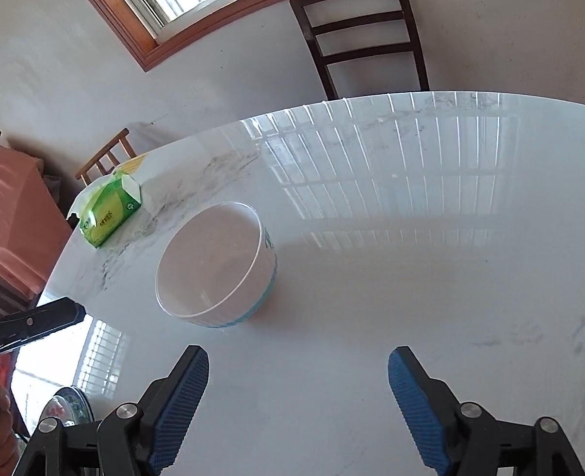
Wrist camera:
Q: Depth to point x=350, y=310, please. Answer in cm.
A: 22.7 centimetres
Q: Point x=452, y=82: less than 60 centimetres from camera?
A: No
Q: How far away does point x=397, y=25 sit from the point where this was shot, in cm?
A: 70.4 centimetres
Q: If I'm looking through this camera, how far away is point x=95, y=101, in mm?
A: 1210 millimetres
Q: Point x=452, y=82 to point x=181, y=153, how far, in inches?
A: 33.7 inches
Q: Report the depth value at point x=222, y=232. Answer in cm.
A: 28.3 centimetres
